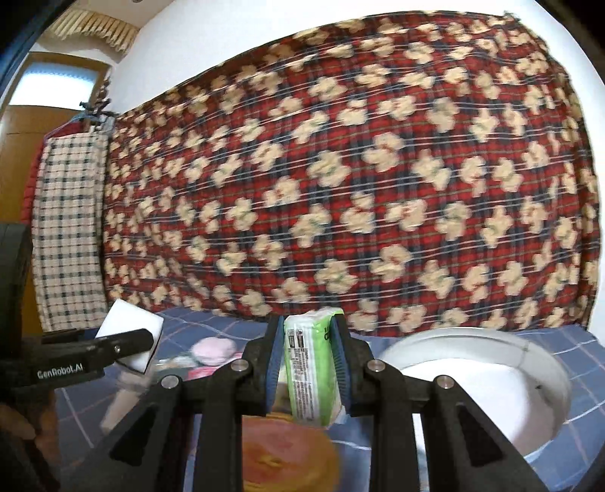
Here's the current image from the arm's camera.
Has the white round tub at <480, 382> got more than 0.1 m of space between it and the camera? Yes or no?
Yes
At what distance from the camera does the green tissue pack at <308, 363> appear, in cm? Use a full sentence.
The camera sees the green tissue pack at <308, 363> at a depth of 10.8 cm.
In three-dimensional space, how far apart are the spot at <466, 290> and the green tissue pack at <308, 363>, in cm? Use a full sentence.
The real-world distance between the spot at <466, 290> and the green tissue pack at <308, 363> is approximately 42.3 cm.
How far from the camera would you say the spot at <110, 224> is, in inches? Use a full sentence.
The camera is separated from the spot at <110, 224> by 28.6 in.
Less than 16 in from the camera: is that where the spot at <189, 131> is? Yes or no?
No
